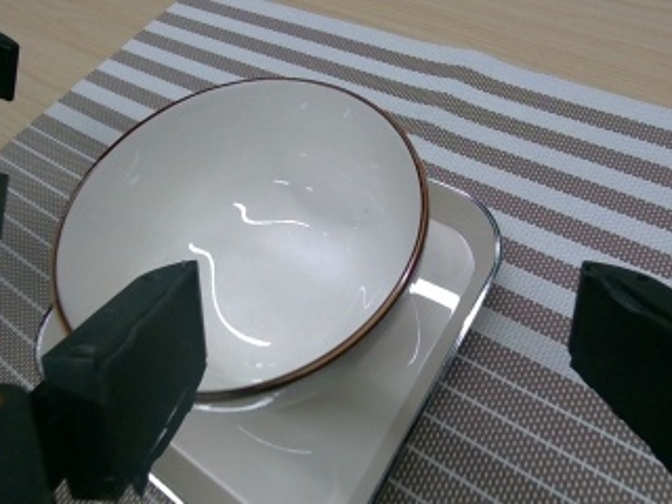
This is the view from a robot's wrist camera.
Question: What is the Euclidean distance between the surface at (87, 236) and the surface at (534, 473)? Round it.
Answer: approx 0.17 metres

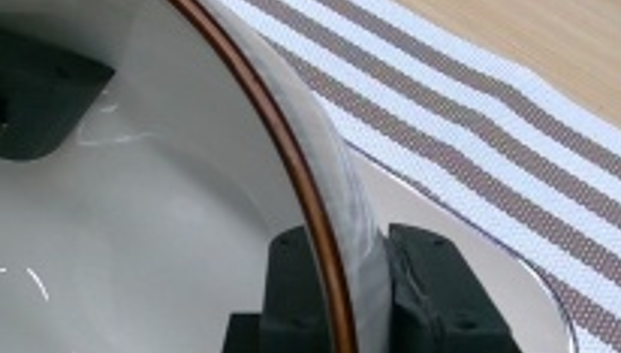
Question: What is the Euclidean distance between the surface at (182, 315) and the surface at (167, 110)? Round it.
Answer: approx 0.04 metres

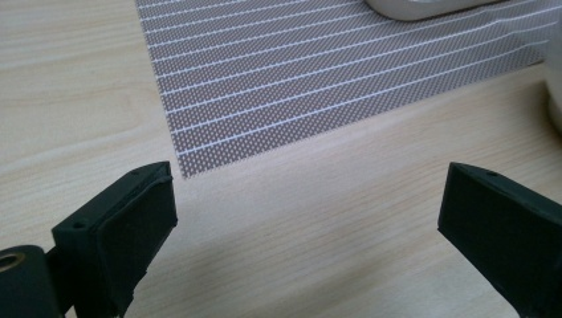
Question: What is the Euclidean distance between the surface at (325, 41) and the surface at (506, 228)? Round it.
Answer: approx 0.14 metres

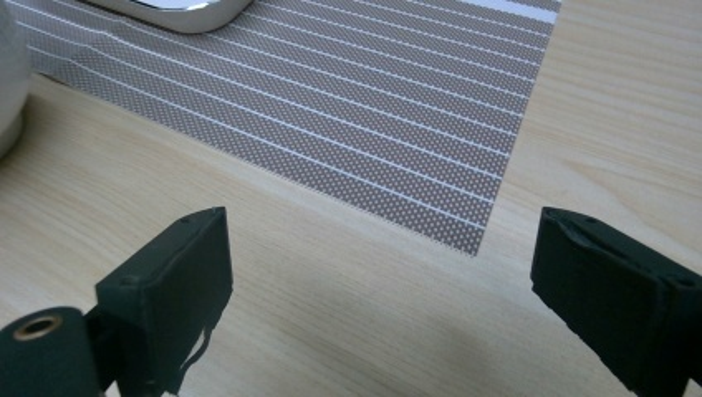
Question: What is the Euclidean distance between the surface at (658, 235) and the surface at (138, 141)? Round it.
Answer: approx 0.22 metres

